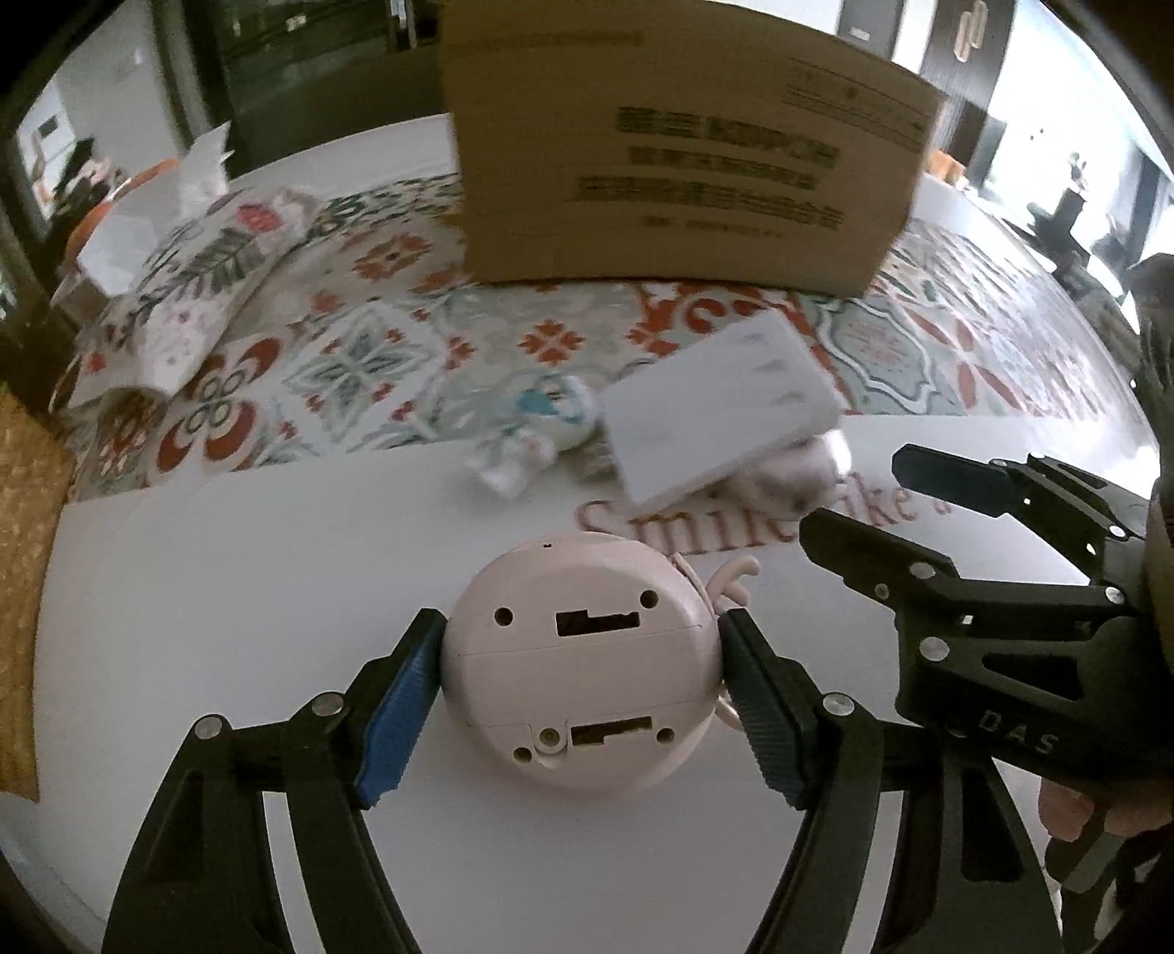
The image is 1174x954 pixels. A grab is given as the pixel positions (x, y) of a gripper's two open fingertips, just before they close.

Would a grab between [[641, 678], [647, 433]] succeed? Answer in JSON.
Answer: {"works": false, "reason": "finger_hits_object"}

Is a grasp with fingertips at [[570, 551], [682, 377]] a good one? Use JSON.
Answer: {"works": false, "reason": "slips"}

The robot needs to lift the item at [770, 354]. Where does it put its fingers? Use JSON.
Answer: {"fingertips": [[661, 354], [742, 545]]}

